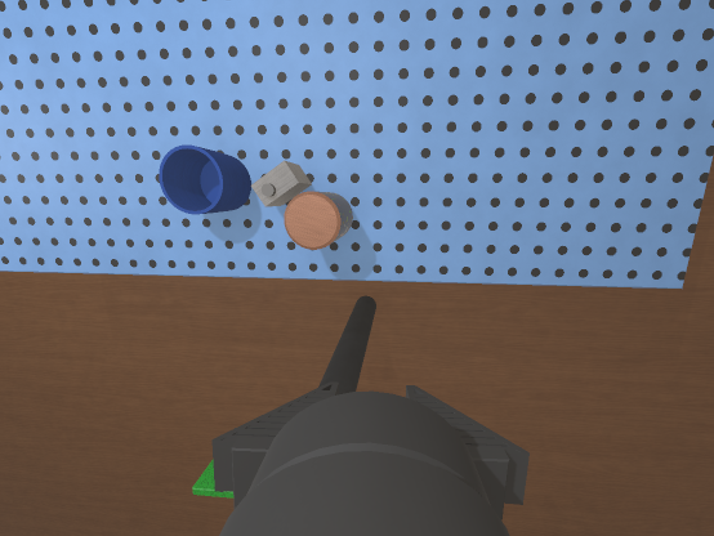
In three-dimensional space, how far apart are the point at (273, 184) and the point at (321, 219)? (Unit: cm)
9.8 cm

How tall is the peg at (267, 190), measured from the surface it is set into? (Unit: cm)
0.8 cm

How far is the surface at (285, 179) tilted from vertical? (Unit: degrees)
89 deg

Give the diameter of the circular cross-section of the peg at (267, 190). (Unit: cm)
1.7 cm

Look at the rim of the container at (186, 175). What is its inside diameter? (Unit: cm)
8.1 cm

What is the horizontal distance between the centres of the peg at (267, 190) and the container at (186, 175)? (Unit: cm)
10.1 cm

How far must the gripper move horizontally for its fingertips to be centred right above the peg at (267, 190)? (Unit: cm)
20.0 cm

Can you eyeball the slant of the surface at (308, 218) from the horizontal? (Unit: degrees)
0 deg

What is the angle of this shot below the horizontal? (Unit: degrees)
75 deg

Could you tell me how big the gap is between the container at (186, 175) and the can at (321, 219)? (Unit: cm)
9.5 cm

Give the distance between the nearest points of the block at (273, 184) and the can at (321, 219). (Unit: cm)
1.9 cm

